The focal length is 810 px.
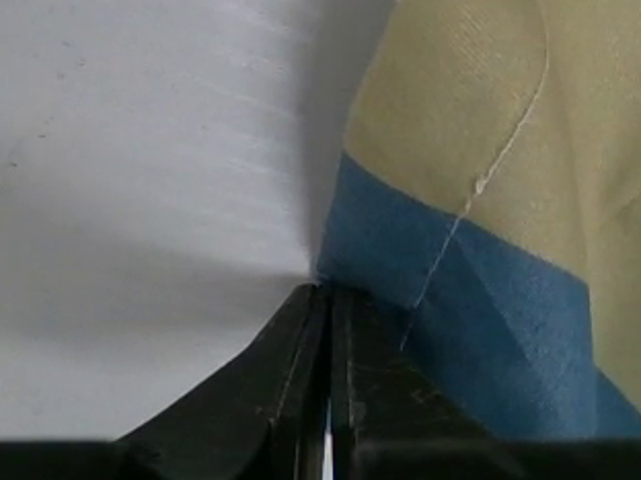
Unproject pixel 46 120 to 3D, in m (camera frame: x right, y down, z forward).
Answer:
(-0.044, -0.019, 0.130)

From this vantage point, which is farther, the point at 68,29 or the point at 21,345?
the point at 21,345

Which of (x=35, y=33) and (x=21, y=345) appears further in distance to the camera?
(x=21, y=345)

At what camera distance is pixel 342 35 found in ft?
0.424

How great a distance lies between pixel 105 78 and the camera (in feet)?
0.422

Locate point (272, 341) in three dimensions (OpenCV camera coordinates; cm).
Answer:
(-0.7, 1.4, 11.2)

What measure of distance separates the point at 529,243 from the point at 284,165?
0.145ft

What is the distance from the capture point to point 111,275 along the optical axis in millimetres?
142

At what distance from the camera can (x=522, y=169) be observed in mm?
134

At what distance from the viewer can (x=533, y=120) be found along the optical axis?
0.132 metres

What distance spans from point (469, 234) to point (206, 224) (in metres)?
0.045

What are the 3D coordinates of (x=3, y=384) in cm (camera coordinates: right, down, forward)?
(-5.7, 2.6, 14.7)

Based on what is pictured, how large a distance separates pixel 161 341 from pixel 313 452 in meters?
0.043

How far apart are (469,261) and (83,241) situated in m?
0.066

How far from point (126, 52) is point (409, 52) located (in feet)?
0.149

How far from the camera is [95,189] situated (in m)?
0.135

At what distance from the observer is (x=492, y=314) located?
0.463 feet

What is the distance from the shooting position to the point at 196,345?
5.86 inches

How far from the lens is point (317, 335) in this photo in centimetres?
12.0

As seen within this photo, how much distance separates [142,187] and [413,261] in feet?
0.156
